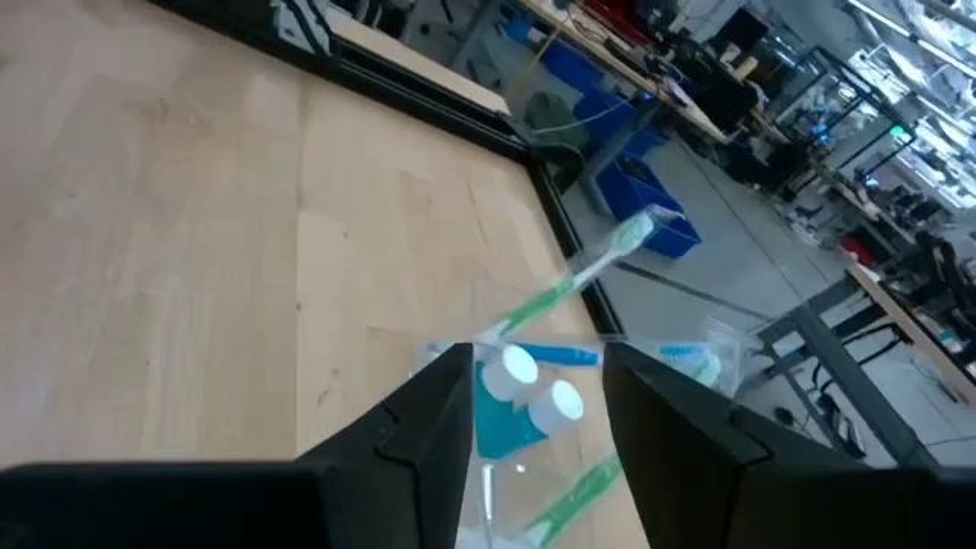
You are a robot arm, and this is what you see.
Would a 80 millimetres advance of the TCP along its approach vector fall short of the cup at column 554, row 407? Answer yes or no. Yes
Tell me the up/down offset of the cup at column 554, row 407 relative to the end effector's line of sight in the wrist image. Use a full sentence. On the wrist cam picture, the cup at column 554, row 407 is away from where the fingers aim, vertically, by 94 millimetres down.
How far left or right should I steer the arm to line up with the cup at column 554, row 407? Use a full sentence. The off-center distance of the cup at column 554, row 407 from the gripper centerline is 21 millimetres to the right.
